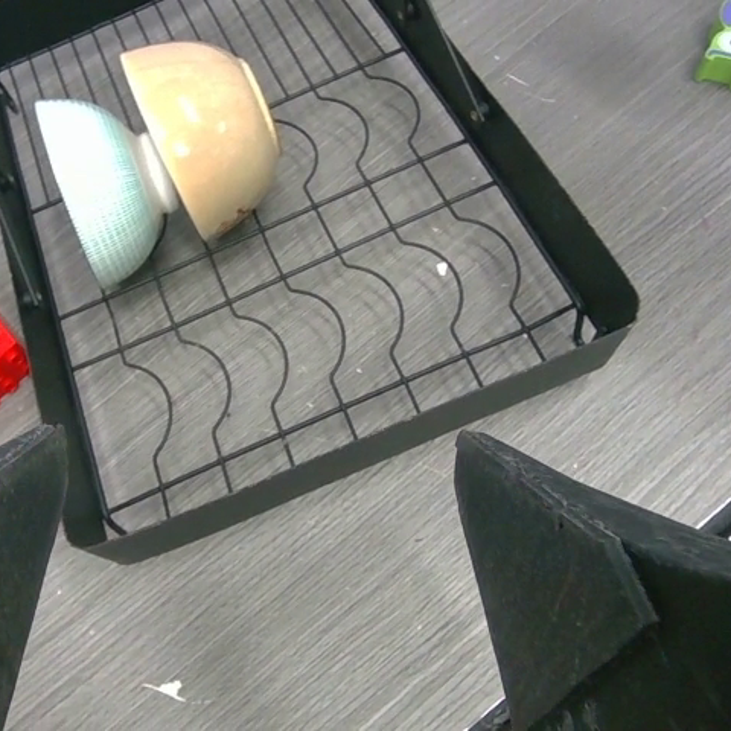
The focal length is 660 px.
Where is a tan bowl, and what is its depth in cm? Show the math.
Location: (200, 99)
Edges: (175, 41), (247, 214)
Span in the image = sqrt((247 - 175)**2 + (214 - 41)**2) = 187 px
Physical span ~ 9.8 cm
Distance from the camera = focal length * physical span / span in the image = 660 * 9.8 / 187 = 34.6 cm
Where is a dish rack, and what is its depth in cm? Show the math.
Location: (414, 293)
Edges: (12, 274), (480, 82)
Span in the image = sqrt((480 - 12)**2 + (274 - 82)**2) = 506 px
Physical span ~ 28.3 cm
Distance from the camera = focal length * physical span / span in the image = 660 * 28.3 / 506 = 36.9 cm
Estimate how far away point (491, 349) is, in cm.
37.0
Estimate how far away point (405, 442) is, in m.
0.339
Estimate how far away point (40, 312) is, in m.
0.382
